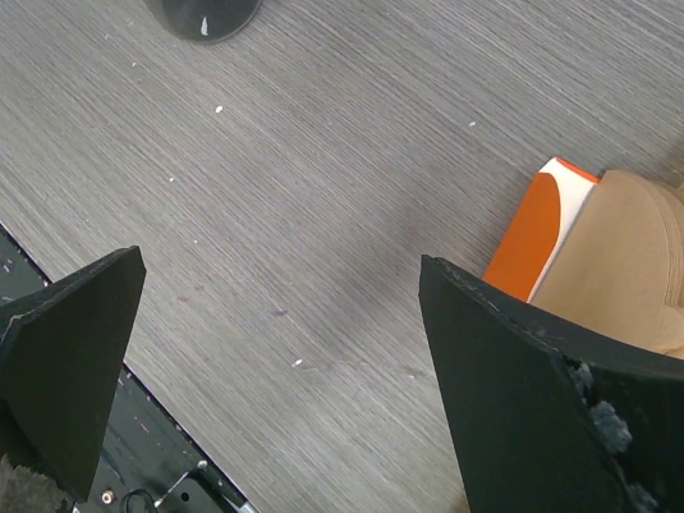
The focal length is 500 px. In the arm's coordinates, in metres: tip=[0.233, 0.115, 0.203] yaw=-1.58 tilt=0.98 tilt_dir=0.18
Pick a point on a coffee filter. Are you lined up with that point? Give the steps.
Coffee filter: pixel (630, 250)
Going straight down, the gripper lands at: (356, 255)
Error right in the image ≈ 0.136 m
Error up in the image ≈ 0.006 m
Image right, in the arm's axes = (cos(yaw), sin(yaw)) = (cos(-1.58), sin(-1.58)) = (-0.009, -1.000)
Image up, in the arm's axes = (-sin(yaw), cos(yaw)) = (1.000, -0.009)
Move = error right × image right + error up × image up = 0.136 × (-0.009, -1.000) + 0.006 × (1.000, -0.009) = (0.005, -0.136) m
Target = tip + move = (0.233, 0.115) + (0.005, -0.136) = (0.238, -0.021) m
Distance to move = √(0.005² + (-0.136)²) = 0.136 m
Lined up (within 0.02 m)? 0.136 ≥ 0.02, so no
